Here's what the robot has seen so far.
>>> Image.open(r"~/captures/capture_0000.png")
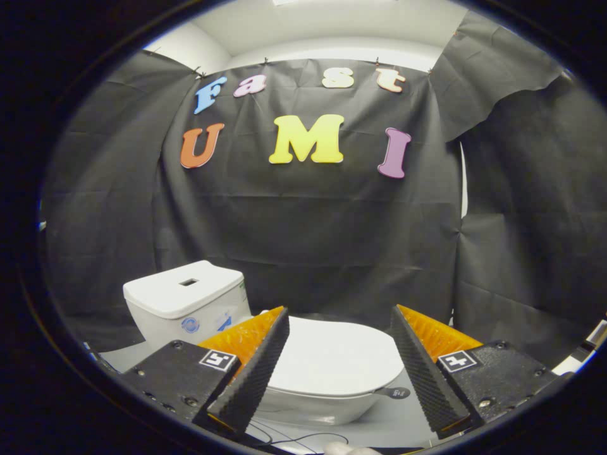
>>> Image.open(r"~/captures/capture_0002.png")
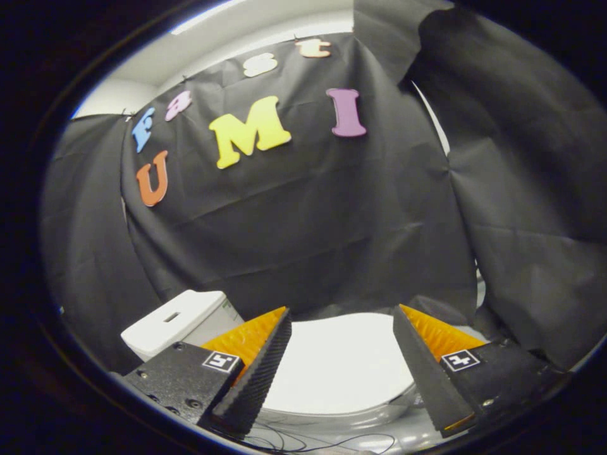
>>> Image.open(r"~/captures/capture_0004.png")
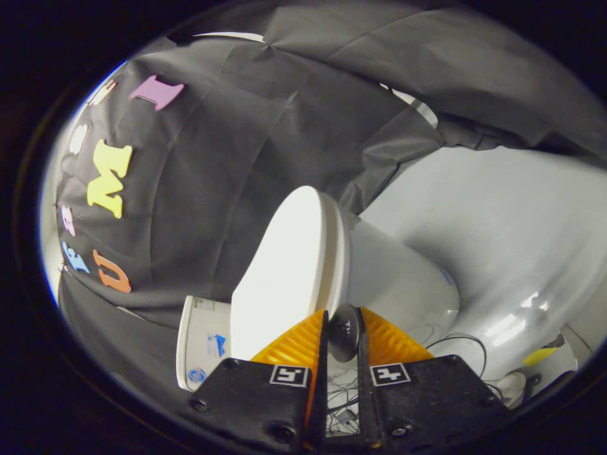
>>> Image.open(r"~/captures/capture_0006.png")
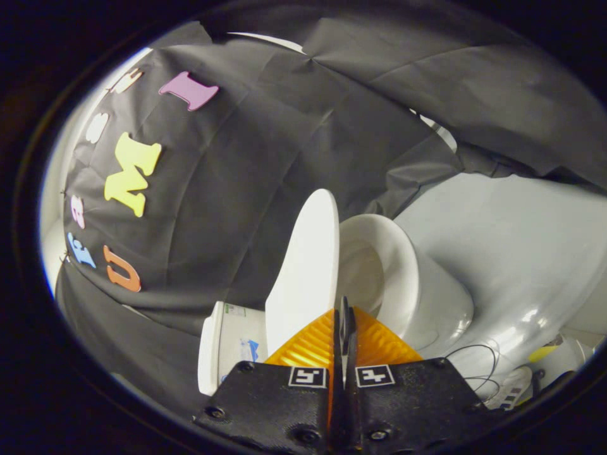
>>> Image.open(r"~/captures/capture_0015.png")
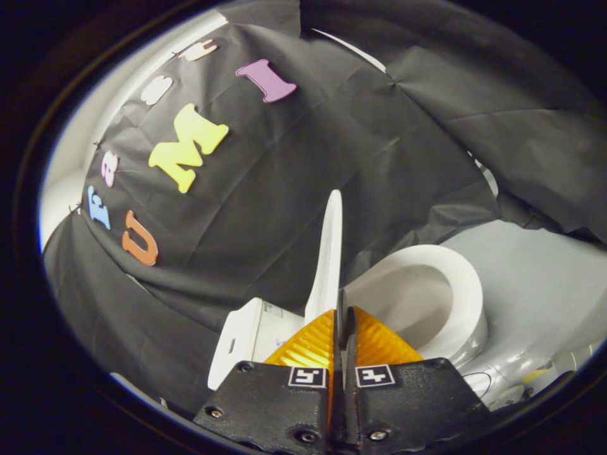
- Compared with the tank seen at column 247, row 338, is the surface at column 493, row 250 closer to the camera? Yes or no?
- no
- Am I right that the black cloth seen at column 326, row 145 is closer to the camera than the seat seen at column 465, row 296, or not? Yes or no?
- no
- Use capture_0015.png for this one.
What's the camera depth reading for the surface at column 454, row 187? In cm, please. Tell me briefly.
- Roughly 76.6 cm.
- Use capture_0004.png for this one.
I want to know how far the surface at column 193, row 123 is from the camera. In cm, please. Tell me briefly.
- The surface at column 193, row 123 sits about 64.8 cm away.
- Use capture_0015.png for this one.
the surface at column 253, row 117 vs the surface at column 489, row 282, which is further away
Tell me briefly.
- the surface at column 253, row 117
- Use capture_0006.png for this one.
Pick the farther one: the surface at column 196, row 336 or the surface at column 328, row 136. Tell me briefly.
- The surface at column 196, row 336 is further.
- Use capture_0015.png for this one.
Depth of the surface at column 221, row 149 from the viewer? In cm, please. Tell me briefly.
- It's about 78.4 cm away.
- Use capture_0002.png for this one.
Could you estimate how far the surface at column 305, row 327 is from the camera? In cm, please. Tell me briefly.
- It's about 50.8 cm away.
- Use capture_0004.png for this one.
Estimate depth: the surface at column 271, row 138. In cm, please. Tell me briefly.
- Maybe 77.2 cm.
